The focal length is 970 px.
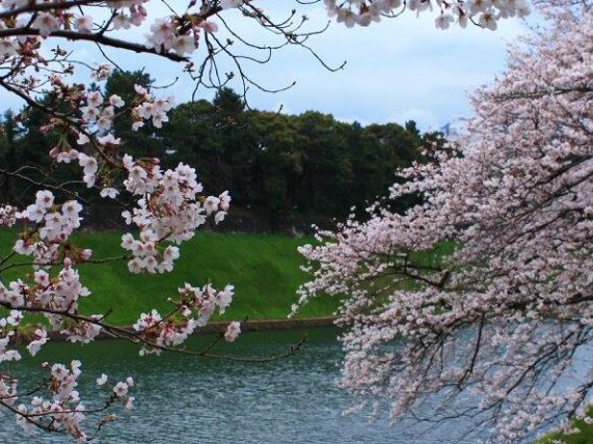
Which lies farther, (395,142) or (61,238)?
(395,142)

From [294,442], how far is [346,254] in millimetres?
10125

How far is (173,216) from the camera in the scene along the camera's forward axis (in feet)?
18.1

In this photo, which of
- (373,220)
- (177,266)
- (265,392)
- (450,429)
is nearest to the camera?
(373,220)

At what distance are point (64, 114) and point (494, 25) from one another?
2427 millimetres

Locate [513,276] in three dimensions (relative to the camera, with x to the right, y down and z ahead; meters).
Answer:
(3.16, 0.79, 14.25)

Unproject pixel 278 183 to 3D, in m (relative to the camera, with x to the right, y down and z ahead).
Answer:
(-1.29, -2.83, 70.40)

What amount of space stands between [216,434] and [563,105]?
15771 millimetres

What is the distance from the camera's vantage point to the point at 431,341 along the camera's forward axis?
1517 centimetres

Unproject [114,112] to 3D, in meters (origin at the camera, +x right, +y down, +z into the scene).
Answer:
(-1.06, -0.64, 5.61)

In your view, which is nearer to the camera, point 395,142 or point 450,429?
point 450,429

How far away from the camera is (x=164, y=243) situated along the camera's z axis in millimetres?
5892

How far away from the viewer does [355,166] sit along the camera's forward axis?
2945 inches

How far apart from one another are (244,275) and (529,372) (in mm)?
46880

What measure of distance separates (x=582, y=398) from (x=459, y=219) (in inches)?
128

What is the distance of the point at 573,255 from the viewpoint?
1392 cm

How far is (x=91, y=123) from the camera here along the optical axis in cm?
537

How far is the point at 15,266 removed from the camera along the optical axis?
562cm

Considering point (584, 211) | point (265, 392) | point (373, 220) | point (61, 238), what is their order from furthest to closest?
point (265, 392), point (373, 220), point (584, 211), point (61, 238)

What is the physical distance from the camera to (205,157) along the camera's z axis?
208 feet

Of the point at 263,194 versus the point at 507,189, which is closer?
the point at 507,189

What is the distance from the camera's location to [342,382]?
17084mm

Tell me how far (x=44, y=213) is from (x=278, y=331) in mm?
46976
